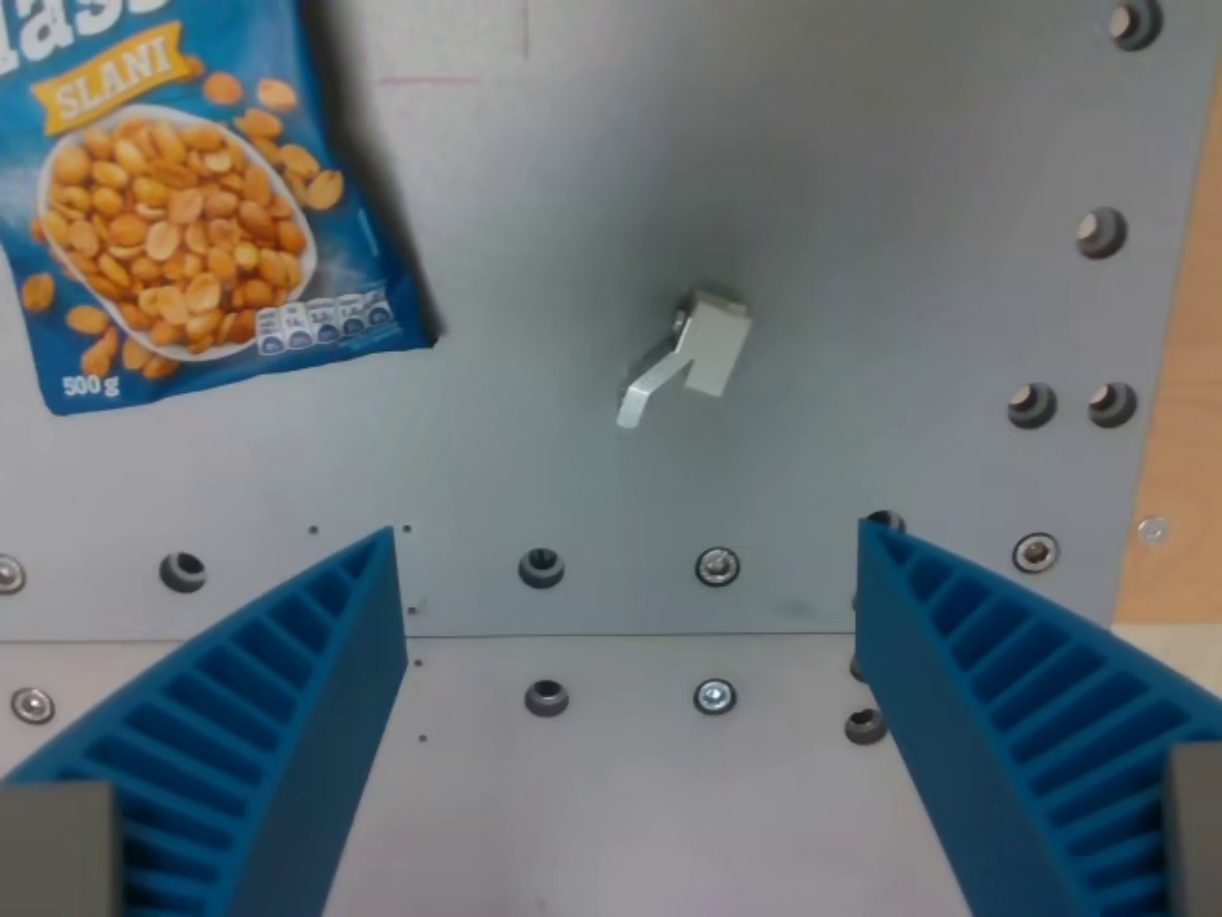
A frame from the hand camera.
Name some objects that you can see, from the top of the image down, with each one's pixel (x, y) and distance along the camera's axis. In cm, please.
blue peanut bag: [178, 214], 37.3 cm
metal screw: [1154, 530], 45.7 cm
metal screw: [1035, 553], 45.4 cm
metal screw: [715, 566], 45.3 cm
metal screw: [12, 575], 45.2 cm
metal screw: [715, 696], 47.5 cm
metal screw: [31, 705], 47.3 cm

